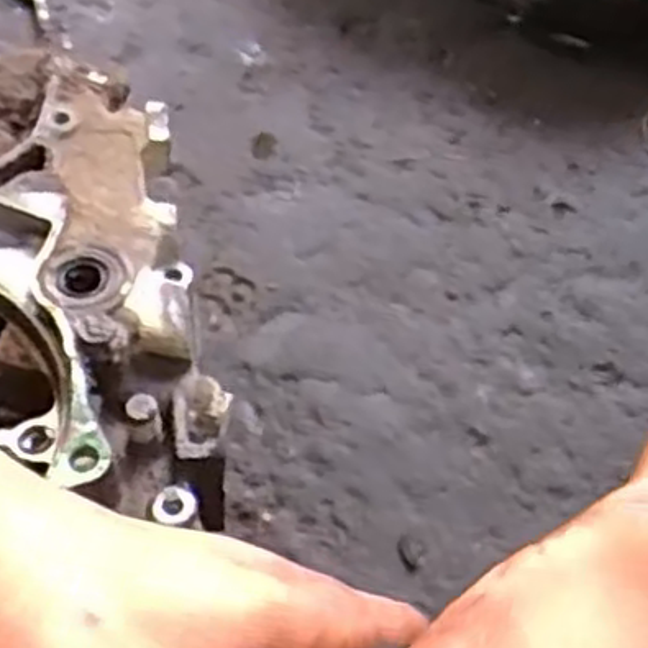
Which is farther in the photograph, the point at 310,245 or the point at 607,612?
the point at 310,245

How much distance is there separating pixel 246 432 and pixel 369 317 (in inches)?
2.58

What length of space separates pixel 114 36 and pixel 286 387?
0.20 metres

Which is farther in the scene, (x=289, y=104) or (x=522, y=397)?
(x=289, y=104)

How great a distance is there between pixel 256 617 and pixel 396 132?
0.26m

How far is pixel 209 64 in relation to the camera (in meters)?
0.46

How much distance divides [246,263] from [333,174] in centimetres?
5.8

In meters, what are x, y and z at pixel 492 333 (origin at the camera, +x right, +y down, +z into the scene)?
(0.067, 0.004, 0.382)

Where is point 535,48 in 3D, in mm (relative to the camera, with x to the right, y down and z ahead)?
(98, -129, 441)

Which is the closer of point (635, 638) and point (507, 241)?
point (635, 638)

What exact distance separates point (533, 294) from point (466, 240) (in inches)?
1.46

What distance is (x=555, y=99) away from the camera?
1.397 ft

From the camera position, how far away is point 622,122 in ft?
1.37

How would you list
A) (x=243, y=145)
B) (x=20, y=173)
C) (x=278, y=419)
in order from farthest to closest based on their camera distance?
1. (x=243, y=145)
2. (x=278, y=419)
3. (x=20, y=173)

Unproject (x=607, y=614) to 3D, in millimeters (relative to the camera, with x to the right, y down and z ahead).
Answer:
(48, 49, 160)

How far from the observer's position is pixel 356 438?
1.203ft

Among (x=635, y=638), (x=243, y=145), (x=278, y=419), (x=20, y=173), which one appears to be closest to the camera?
(x=635, y=638)

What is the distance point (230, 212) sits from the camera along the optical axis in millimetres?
419

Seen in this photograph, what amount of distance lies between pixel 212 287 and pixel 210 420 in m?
0.10

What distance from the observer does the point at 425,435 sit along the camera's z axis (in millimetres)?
365

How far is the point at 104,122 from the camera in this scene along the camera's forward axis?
1.173 feet

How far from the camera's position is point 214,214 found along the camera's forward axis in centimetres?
42.0

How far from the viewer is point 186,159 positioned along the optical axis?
43.2 cm
